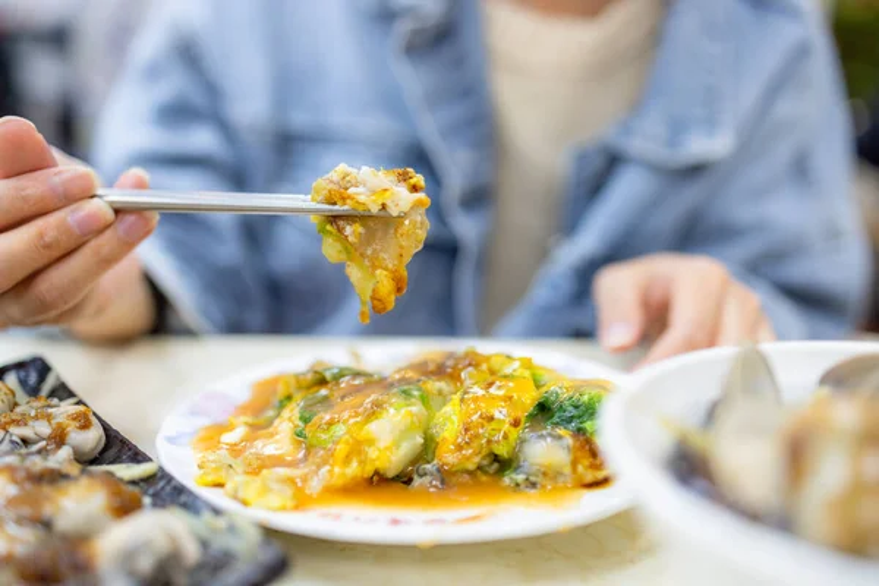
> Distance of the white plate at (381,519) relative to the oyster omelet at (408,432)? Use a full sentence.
Between the oyster omelet at (408,432) and the white plate at (381,519), the distance is 0.051 meters.
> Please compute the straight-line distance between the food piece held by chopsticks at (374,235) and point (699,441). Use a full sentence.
Going straight from the food piece held by chopsticks at (374,235) to point (699,441) covers 0.212 meters.
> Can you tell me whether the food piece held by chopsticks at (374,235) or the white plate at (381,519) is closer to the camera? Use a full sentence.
Weighing the food piece held by chopsticks at (374,235) against the white plate at (381,519) for camera distance, the nearer is the white plate.
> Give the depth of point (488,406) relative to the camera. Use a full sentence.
The depth at point (488,406) is 0.533 meters.
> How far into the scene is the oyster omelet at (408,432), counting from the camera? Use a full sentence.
The oyster omelet at (408,432) is at a depth of 0.525 meters.
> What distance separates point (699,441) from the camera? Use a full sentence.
The depth at point (699,441) is 0.436 meters.
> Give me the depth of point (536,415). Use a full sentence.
Point (536,415) has a depth from the camera of 0.547 meters.
